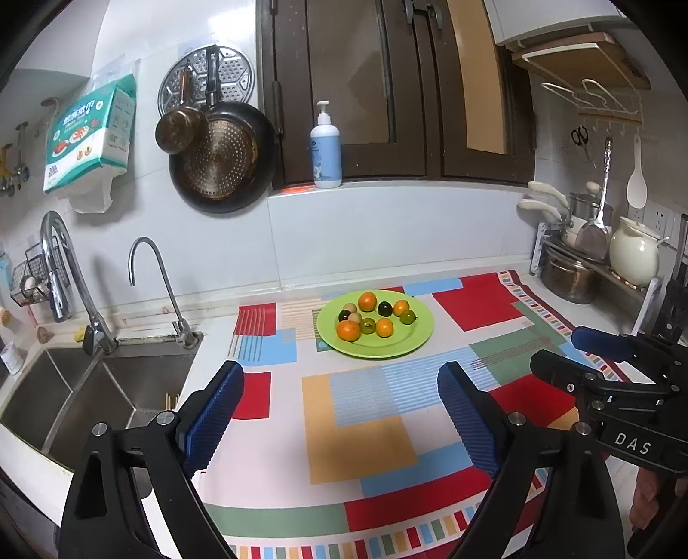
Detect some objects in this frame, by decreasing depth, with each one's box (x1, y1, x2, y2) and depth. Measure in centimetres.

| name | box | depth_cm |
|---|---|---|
| orange fruit | [358, 292, 377, 312] | 51.9 |
| orange fruit | [393, 299, 410, 317] | 50.4 |
| chrome faucet | [128, 236, 200, 349] | 48.7 |
| orange fruit | [376, 318, 393, 338] | 45.2 |
| green plate | [316, 290, 433, 359] | 44.2 |
| orange fruit | [336, 320, 361, 342] | 44.1 |
| black frying pan | [169, 45, 278, 213] | 40.6 |
| patterned tablecloth | [197, 271, 623, 559] | 27.5 |

